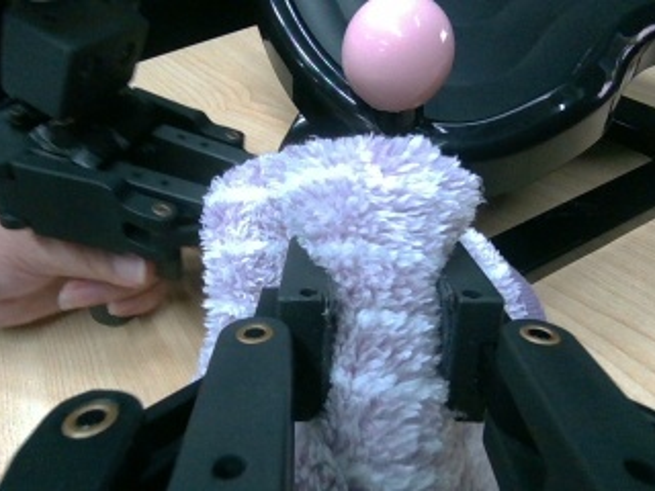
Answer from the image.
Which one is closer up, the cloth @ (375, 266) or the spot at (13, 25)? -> the cloth @ (375, 266)
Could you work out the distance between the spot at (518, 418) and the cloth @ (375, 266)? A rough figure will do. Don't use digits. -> thirty-four millimetres
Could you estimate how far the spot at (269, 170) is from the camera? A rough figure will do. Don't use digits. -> one hundred fourteen millimetres
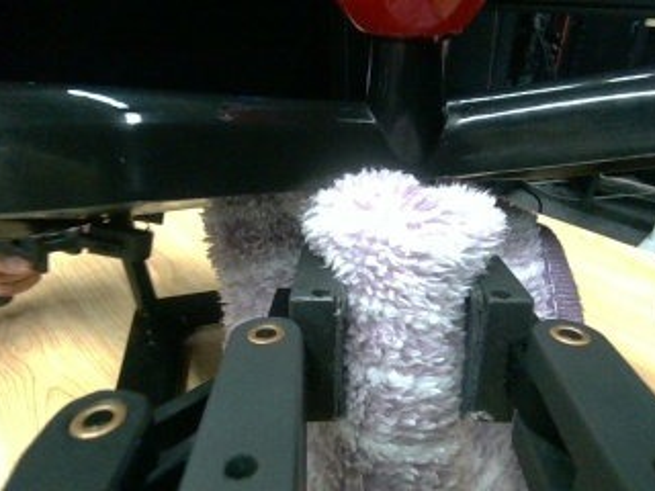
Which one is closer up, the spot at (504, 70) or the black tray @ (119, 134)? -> the black tray @ (119, 134)
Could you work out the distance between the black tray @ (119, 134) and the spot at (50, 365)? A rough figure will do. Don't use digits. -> three hundred nineteen millimetres
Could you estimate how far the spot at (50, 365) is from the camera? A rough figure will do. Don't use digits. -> three hundred twenty-nine millimetres
